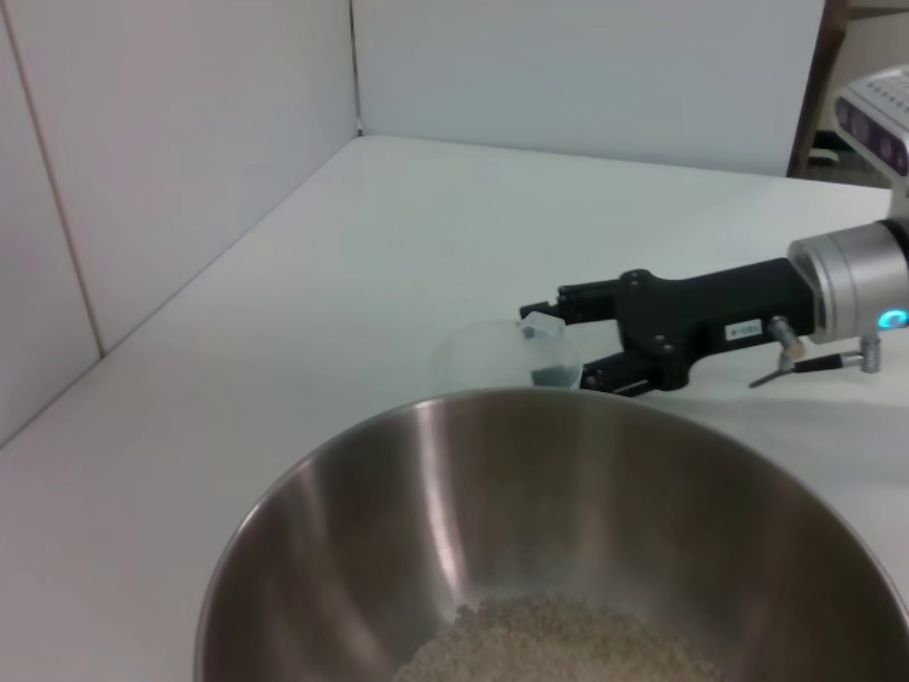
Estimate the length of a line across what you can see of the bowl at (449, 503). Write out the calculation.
Real size ≈ 21.0 cm
Edge pixels: (235, 534), (854, 534)
Size in the image = 854 - 235 = 619 px
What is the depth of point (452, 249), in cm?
65.2
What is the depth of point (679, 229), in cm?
67.2
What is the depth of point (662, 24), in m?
0.715
